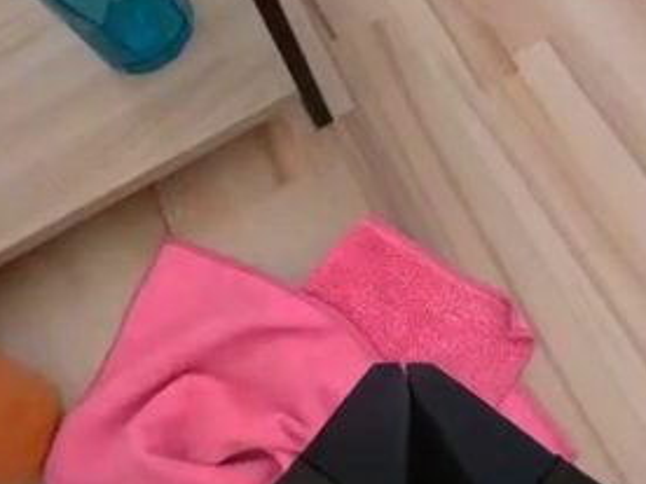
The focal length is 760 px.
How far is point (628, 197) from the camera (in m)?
0.412
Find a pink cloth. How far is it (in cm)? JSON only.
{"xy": [239, 358], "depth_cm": 41.1}
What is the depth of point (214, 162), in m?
0.476
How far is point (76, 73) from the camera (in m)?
0.468
